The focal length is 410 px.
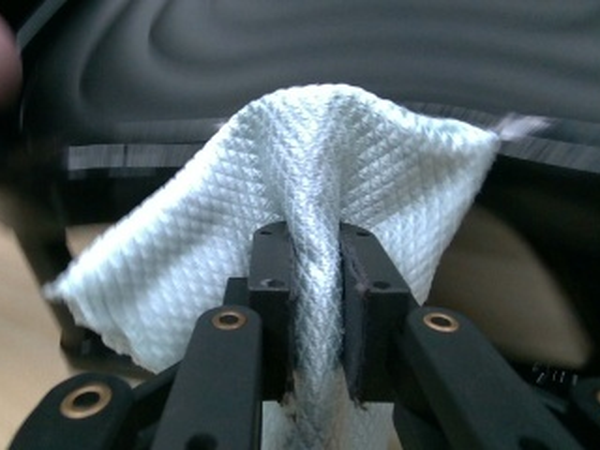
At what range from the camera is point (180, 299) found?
0.094m

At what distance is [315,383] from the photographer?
3.04 inches

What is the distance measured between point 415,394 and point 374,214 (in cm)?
4.3

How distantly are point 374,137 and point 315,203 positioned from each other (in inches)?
0.75

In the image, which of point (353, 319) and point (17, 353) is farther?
point (17, 353)

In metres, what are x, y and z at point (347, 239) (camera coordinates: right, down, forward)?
(0.010, 0.003, 0.088)

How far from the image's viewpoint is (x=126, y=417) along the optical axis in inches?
2.03

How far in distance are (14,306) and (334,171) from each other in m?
0.213

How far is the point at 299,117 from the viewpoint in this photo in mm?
89

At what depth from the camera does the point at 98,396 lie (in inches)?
2.10

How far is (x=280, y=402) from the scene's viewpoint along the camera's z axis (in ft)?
0.246

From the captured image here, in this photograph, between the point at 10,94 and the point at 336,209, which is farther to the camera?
the point at 10,94

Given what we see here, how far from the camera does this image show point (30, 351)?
0.614 ft

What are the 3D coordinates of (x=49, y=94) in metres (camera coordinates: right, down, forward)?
(-0.093, -0.048, 0.144)

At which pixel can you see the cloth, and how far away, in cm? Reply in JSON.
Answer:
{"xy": [285, 188], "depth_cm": 9.0}

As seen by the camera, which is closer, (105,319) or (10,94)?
(105,319)

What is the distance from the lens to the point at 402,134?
0.290 ft

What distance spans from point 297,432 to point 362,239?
4.0 centimetres
